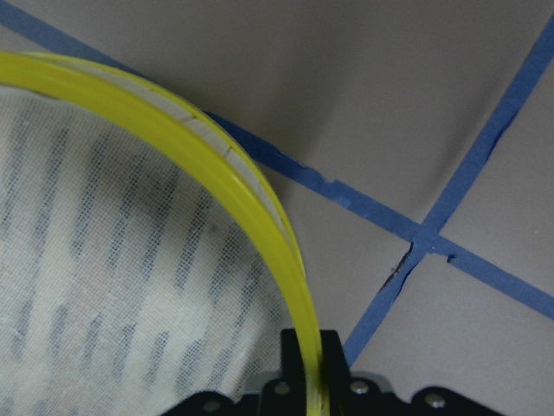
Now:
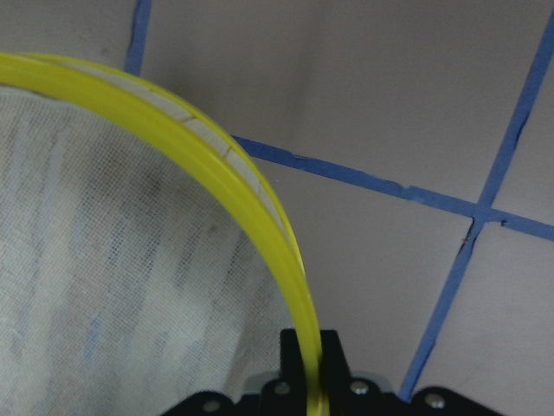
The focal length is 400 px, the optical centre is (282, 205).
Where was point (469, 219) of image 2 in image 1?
[406, 244]
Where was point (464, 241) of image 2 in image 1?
[394, 272]
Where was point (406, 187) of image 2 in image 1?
[329, 181]
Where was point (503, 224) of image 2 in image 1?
[450, 261]
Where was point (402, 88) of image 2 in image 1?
[348, 36]
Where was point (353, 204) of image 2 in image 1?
hidden
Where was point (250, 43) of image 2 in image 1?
out of view
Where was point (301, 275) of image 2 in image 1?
moved
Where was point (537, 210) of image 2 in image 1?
[499, 251]
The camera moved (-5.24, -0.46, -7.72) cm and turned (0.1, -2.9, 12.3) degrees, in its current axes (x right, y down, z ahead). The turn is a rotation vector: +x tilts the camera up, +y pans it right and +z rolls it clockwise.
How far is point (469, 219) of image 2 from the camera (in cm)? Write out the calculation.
Same point in image 1: (406, 244)
Lens distortion: small
Corrected for the turn = (406, 244) rotated by (-0.1, 2.9, -12.3) degrees = (434, 215)
Shift in x = 434 - 469 = -35 px
Pixels from centre = 434 - 282 = 152 px
Depth = (focal length · move right - pixels from centre · move ahead) / shift = (400 · (-5.24) - 152 · (-7.72)) / (-35) = (-2096 - (-1173.44)) / (-35) = -922.56 / (-35) = 26.4 cm
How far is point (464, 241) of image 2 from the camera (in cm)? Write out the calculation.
Same point in image 1: (394, 272)
Lens distortion: small
Corrected for the turn = (394, 272) rotated by (-0.1, 2.9, -12.3) degrees = (428, 246)
Shift in x = 428 - 464 = -36 px
Pixels from centre = 428 - 282 = 146 px
Depth = (focal length · move right - pixels from centre · move ahead) / shift = (400 · (-5.24) - 146 · (-7.72)) / (-36) = (-2096 - (-1127.12)) / (-36) = -968.88 / (-36) = 26.9 cm
